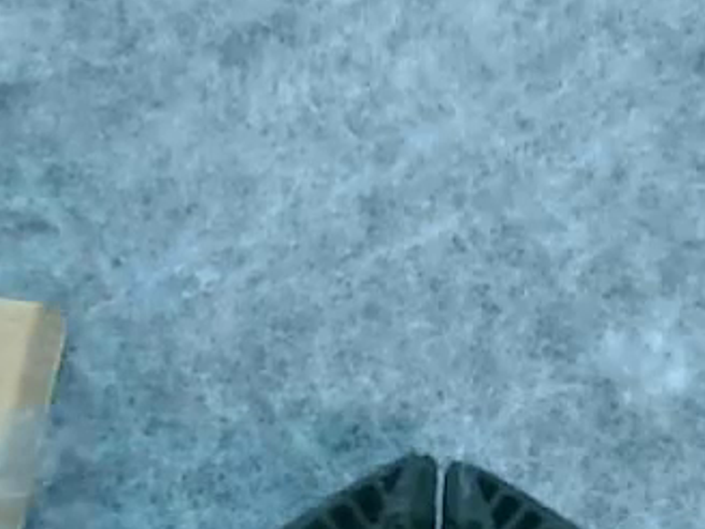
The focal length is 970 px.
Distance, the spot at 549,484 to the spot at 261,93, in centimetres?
7.6 cm

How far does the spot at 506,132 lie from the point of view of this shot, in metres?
0.146 m

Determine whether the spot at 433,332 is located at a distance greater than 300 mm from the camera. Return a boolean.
False

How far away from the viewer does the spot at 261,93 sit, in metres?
0.159 m

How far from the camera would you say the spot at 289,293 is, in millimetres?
150 mm

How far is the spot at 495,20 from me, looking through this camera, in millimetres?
151 mm

